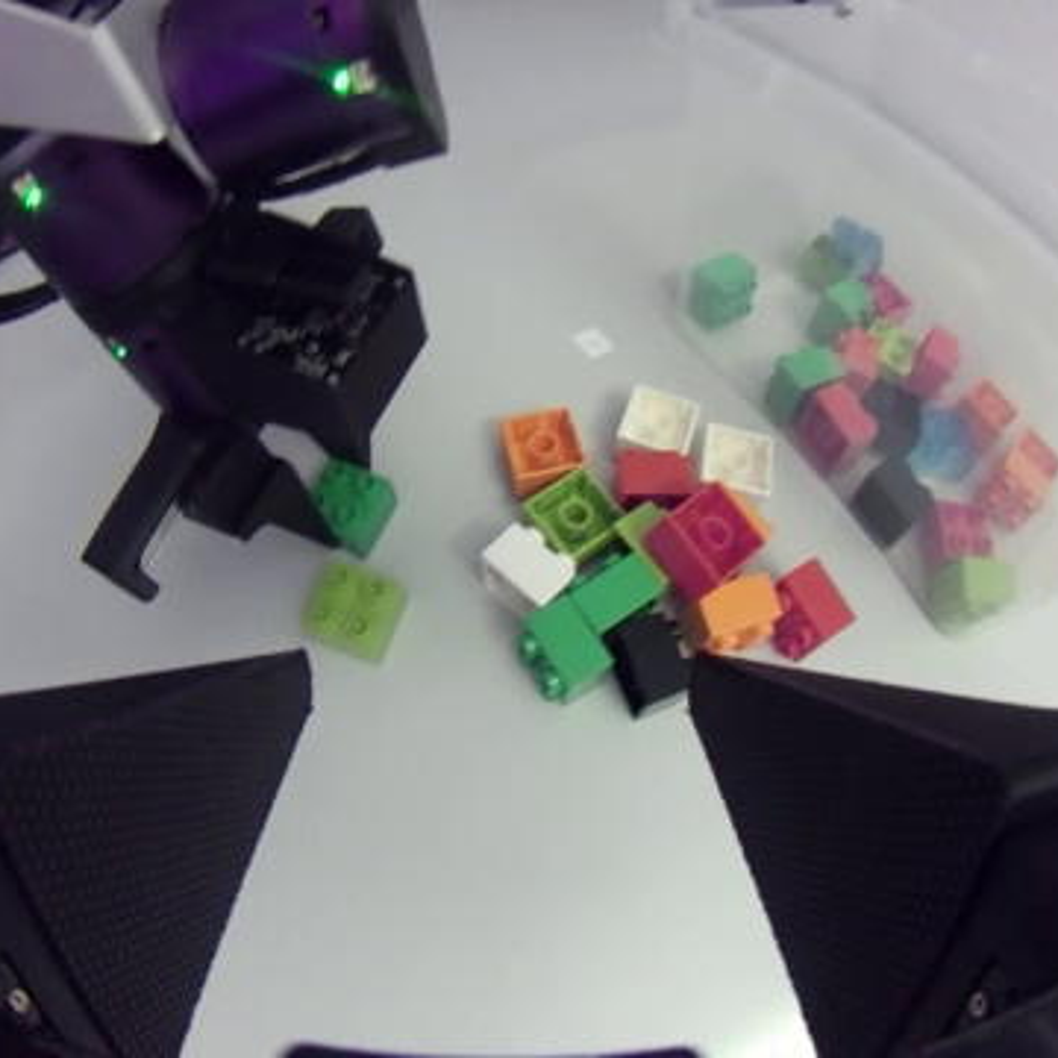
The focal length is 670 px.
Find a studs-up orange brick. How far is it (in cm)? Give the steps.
Position in the image: (539, 436)
Opposite edges: (505, 460), (576, 442)
Apparent size = √((576 − 505)² + (460 − 442)²) = 73 px
True size ≈ 3.3 cm
Depth = focal length × true size ÷ apparent size = 670 × 3.3 ÷ 73 = 30.3 cm
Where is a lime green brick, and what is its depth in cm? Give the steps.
Position in the image: (354, 612)
Opposite edges: (341, 647), (370, 573)
Apparent size = √((370 − 341)² + (647 − 573)²) = 79 px
True size ≈ 3.2 cm
Depth = focal length × true size ÷ apparent size = 670 × 3.2 ÷ 79 = 27.1 cm
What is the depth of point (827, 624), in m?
0.24
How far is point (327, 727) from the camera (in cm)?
25.1
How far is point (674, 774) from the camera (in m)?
0.24
